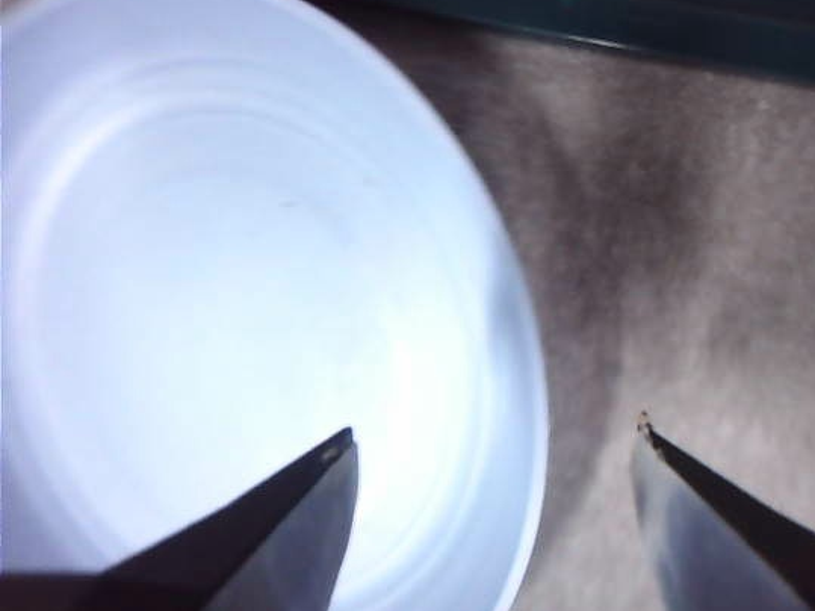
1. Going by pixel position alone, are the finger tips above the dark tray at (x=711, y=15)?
no
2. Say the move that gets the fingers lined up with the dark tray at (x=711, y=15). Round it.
4 cm right / 8 cm up
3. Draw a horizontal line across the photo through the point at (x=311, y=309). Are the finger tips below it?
yes
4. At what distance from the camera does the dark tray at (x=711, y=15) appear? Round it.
14 cm
